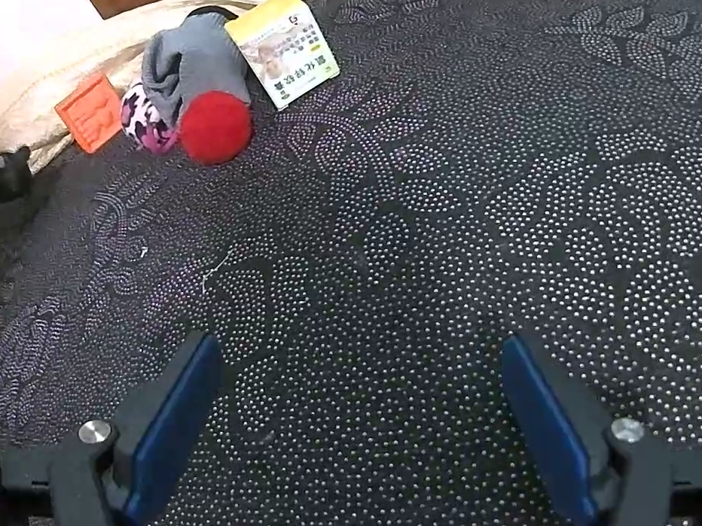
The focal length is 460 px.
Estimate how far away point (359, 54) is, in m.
0.278
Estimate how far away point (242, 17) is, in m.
0.256
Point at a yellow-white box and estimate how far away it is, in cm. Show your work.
Position in the image: (283, 49)
Endpoints: (250, 69), (318, 27)
Apparent span = sqrt((318 - 250)**2 + (69 - 27)**2) = 80 px
Real span ~ 4.4 cm
Depth = focal length * real span / apparent span = 460 * 4.4 / 80 = 25.3 cm
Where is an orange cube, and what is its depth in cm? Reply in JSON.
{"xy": [91, 114], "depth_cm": 35.0}
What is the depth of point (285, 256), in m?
0.189
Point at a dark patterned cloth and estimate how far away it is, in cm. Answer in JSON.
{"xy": [520, 192], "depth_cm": 16.3}
